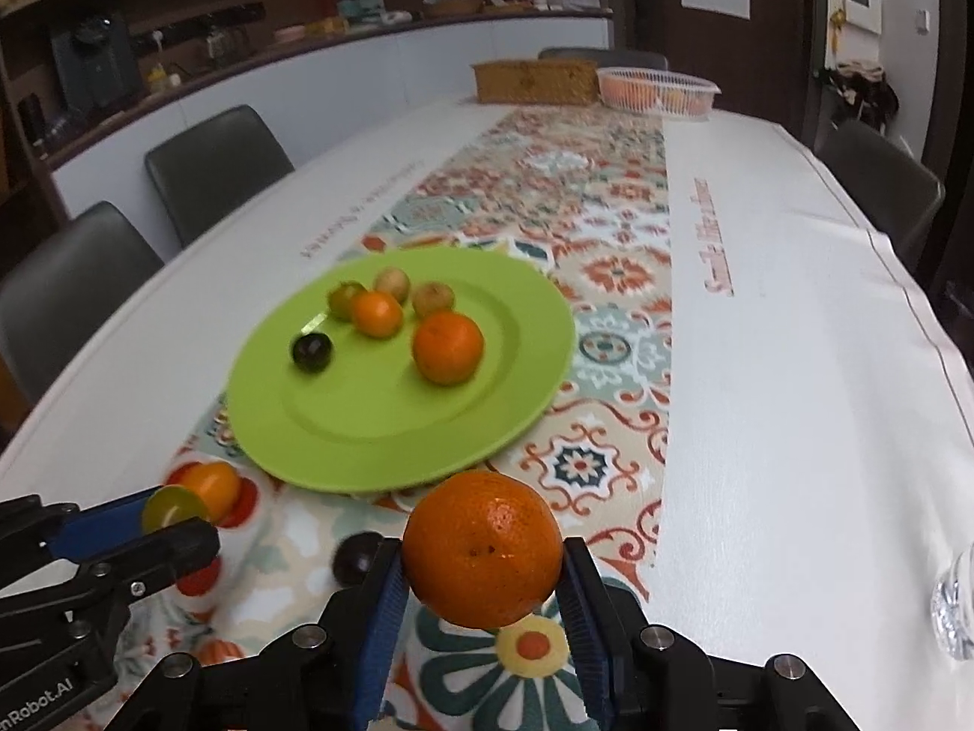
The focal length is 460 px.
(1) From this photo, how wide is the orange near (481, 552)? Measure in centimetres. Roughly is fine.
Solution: 4cm.
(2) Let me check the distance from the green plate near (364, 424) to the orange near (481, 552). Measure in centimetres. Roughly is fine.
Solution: 16cm.
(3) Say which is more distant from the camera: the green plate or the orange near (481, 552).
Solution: The green plate.
